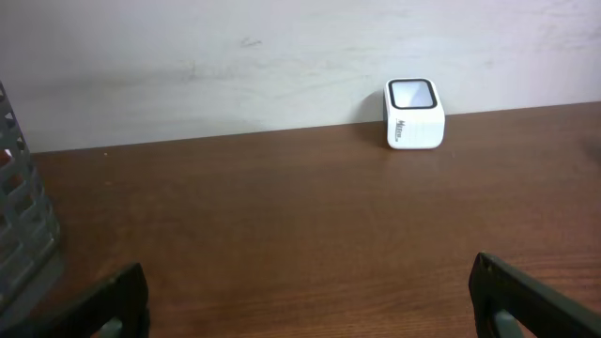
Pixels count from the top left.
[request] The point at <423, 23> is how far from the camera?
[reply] 54 cm.
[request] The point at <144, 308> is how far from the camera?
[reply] 9 cm.
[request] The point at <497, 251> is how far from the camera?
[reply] 31 cm.
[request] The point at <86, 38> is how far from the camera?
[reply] 53 cm.
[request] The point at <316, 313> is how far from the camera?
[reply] 27 cm.
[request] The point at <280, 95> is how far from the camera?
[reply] 59 cm.
